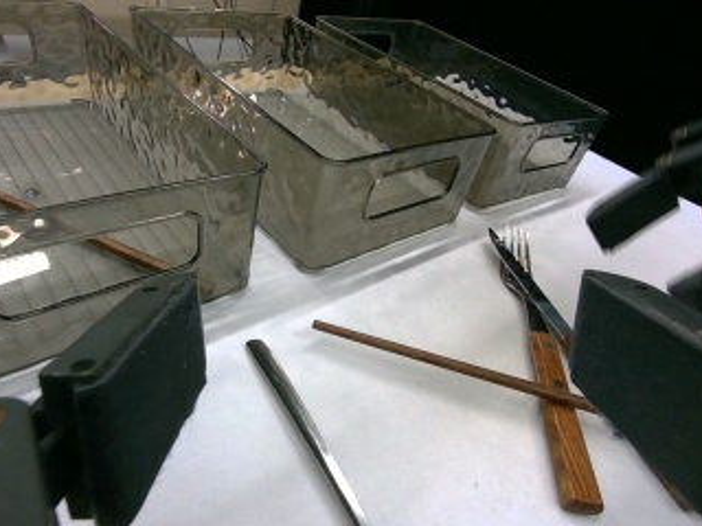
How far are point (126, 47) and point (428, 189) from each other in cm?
22.8

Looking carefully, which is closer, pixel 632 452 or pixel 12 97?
pixel 632 452

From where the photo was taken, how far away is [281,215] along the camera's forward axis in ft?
0.938

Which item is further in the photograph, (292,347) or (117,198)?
(292,347)

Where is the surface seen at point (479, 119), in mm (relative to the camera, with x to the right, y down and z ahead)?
(90, -101, 335)

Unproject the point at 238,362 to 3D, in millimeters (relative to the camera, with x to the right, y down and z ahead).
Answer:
(-53, 47, 226)

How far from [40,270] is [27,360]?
0.063m

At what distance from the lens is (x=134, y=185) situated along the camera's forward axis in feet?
1.036

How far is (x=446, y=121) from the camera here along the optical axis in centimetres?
35.7

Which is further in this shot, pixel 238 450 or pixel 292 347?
pixel 292 347

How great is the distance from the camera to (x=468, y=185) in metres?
0.343

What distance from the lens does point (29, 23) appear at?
0.344m

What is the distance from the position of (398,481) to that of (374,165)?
155 mm

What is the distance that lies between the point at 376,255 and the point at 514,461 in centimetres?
15.0

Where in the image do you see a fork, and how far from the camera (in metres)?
(558, 417), 0.226 metres

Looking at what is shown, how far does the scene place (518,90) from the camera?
49.1cm

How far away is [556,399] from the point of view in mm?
234

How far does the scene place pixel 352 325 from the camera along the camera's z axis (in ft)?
0.855
